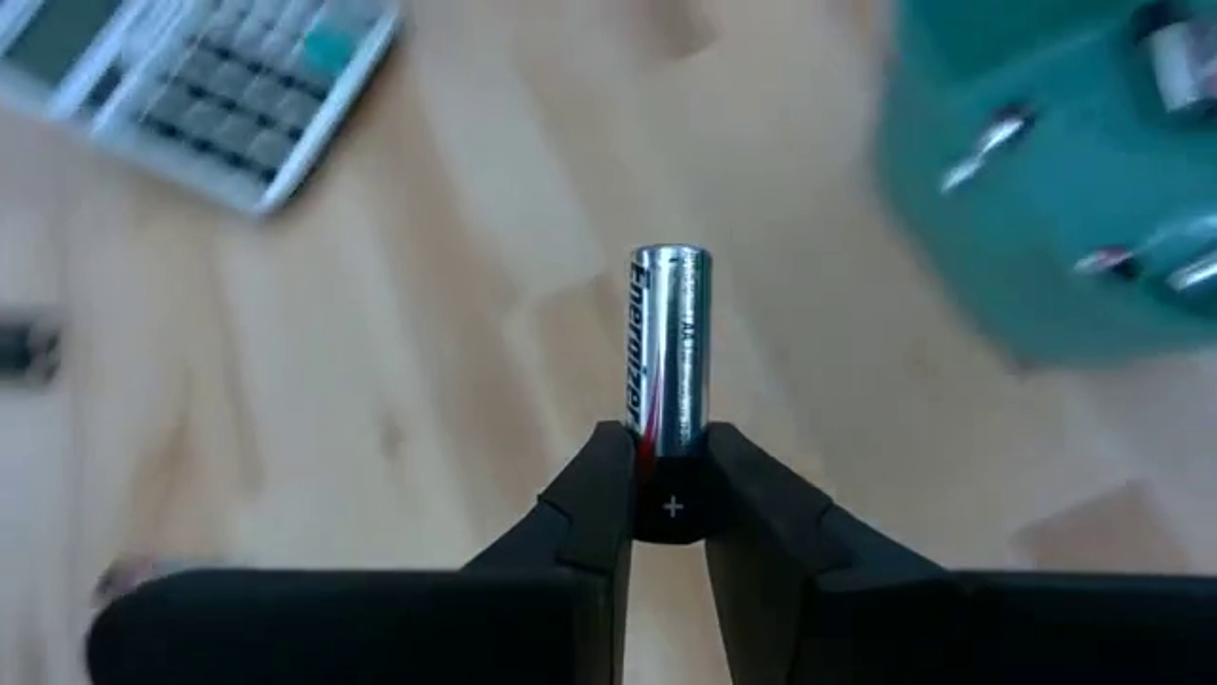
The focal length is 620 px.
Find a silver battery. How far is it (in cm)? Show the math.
Location: (670, 267)
Edges: (668, 246), (668, 457)
Size in pixels = 457 - 246 = 211 px
Physical size ~ 3.2 cm
Depth = focal length * physical size / size in pixels = 620 * 3.2 / 211 = 9.4 cm
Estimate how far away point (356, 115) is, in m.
0.293
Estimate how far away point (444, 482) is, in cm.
23.4
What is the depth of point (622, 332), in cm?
24.3
